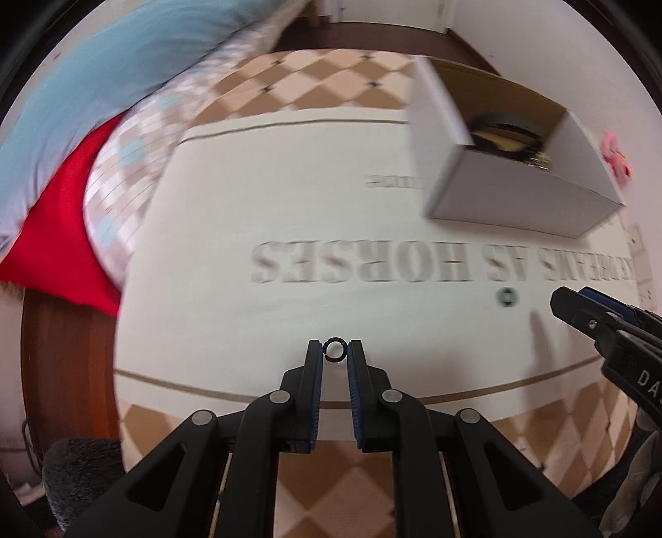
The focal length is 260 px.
### Compute the depth of the spot at pixel x=378, y=402 in camera coordinates.
A. 33.2 cm
B. 7.2 cm
C. 15.4 cm
D. 3.3 cm
B.

### Give me the range from the camera to the spot at pixel x=382, y=267.
A. 3.9 cm
B. 7.8 cm
C. 15.7 cm
C.

### What is the depth value of the spot at pixel x=140, y=181?
A. 18.8 cm
B. 10.0 cm
A.

### Quick one: depth of the spot at pixel x=384, y=146?
A. 12.4 cm
B. 18.7 cm
B.

### Estimate depth: the spot at pixel x=166, y=193.
A. 9.2 cm
B. 18.5 cm
B.

### In this picture, how far from the camera is the spot at pixel x=199, y=200?
A. 18.0 cm
B. 28.0 cm
A.

### What distance separates the spot at pixel x=384, y=146 from the spot at pixel x=382, y=267?
A. 23.2 cm
B. 10.9 cm
B.

### Checking: how far is the spot at pixel x=300, y=243 from my camera right now?
A. 11.3 cm
B. 16.4 cm
B.

